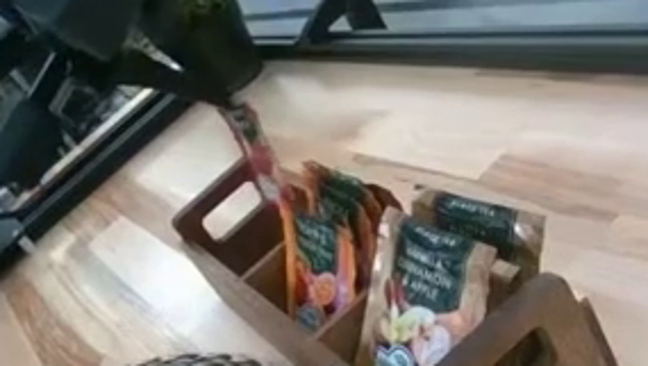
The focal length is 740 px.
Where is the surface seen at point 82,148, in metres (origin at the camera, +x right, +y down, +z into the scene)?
(-0.278, -0.040, 0.830)

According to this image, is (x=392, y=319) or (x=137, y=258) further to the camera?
(x=137, y=258)

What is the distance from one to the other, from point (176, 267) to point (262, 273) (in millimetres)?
165

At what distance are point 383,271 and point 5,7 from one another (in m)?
0.203

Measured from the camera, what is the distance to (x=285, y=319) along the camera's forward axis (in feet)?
1.089

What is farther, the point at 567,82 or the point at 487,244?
the point at 567,82

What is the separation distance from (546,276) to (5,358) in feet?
1.468

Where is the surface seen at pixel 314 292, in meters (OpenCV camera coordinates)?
(-0.005, 0.052, 0.352)

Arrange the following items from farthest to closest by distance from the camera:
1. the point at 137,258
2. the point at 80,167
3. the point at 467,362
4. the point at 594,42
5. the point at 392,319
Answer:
the point at 80,167
the point at 137,258
the point at 594,42
the point at 392,319
the point at 467,362

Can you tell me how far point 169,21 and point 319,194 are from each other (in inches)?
4.48

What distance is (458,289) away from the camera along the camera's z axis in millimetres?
265

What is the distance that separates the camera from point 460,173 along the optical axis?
44.8 centimetres

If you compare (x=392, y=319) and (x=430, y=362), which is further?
(x=392, y=319)

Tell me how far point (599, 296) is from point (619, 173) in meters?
0.081

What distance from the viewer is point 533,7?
2.564m

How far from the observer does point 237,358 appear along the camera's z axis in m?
0.402

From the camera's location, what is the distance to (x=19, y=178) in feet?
1.118

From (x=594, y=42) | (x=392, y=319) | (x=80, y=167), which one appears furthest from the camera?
(x=80, y=167)

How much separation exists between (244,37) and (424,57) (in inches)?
8.78

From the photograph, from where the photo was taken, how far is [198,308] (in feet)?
1.539

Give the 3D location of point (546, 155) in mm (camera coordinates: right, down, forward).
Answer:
(115, -13, 423)

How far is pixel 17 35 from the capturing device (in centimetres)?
111.6

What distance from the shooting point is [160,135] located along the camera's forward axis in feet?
2.554
